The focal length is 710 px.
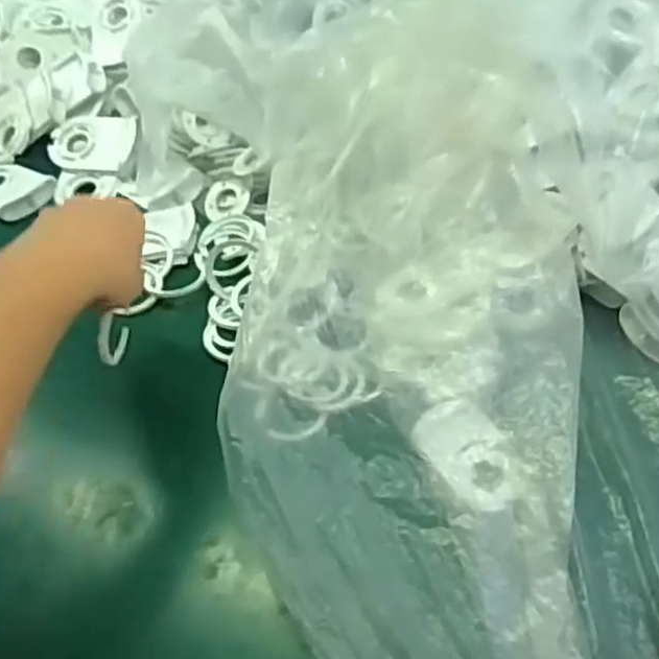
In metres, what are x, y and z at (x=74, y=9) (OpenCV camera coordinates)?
(-0.255, -0.326, 0.846)

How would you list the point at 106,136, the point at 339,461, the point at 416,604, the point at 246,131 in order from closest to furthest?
the point at 416,604 → the point at 339,461 → the point at 246,131 → the point at 106,136

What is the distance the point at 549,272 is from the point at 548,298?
22 millimetres

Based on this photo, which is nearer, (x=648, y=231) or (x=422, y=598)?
(x=422, y=598)

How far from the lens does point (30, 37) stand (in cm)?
81.5

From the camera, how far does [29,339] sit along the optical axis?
38.3cm

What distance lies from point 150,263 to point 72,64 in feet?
0.87

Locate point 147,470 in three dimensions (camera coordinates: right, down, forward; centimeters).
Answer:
(-13.4, 11.1, 56.2)

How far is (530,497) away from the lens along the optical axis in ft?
1.42

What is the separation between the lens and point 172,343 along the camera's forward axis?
1.869ft

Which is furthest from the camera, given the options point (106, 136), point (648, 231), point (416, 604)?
point (106, 136)

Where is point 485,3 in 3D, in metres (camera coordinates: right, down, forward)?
(0.130, -0.259, 0.596)

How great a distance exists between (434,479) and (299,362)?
5.94 inches

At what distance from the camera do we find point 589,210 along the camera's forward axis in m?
0.54

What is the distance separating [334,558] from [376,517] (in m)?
0.04

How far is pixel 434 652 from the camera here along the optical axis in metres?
0.39

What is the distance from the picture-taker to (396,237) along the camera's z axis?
0.53m

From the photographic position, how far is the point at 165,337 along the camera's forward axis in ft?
1.89

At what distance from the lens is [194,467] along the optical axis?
1.858ft

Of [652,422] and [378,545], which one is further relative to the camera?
[652,422]

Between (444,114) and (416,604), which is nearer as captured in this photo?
(416,604)

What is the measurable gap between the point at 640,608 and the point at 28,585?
15.17 inches

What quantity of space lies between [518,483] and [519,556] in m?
0.05
